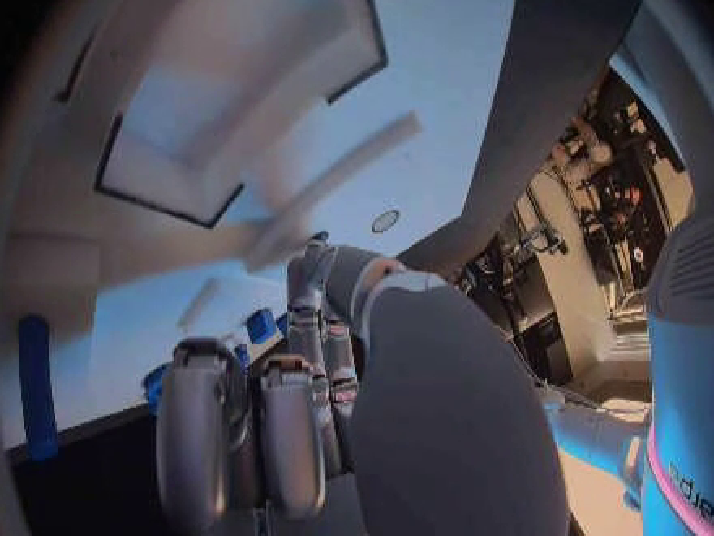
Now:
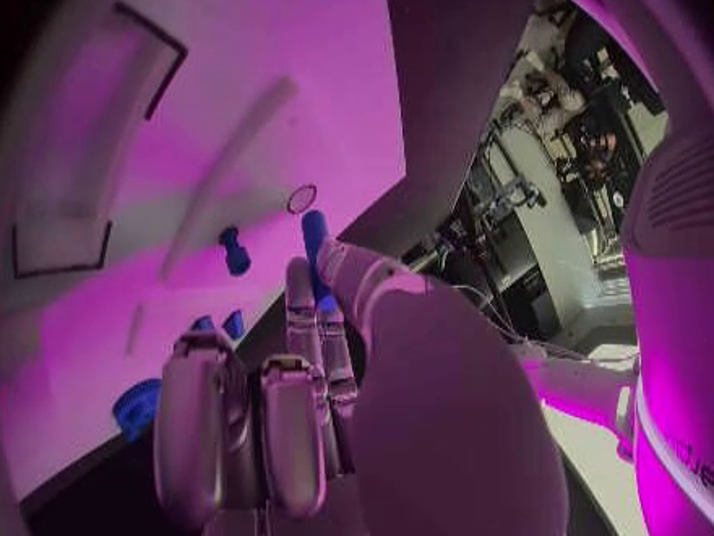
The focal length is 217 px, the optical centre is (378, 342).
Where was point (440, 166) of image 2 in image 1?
[487, 211]
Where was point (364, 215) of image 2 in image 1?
[417, 244]
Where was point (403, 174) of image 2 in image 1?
[459, 214]
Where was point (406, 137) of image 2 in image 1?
[471, 184]
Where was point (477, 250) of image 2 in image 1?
[504, 291]
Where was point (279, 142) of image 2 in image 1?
[389, 169]
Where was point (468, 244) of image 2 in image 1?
[495, 283]
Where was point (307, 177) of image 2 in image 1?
[395, 204]
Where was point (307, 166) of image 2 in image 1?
[398, 195]
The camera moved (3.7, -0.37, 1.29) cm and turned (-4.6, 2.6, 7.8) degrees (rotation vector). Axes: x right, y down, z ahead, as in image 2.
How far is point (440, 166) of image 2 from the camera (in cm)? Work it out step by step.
In image 1: (487, 211)
Lens distortion: too large to triangulate
Estimated depth ≈ 23.6 cm
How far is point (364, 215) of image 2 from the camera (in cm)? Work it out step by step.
In image 1: (417, 244)
Lens distortion: too large to triangulate
Estimated depth ≈ 22.4 cm
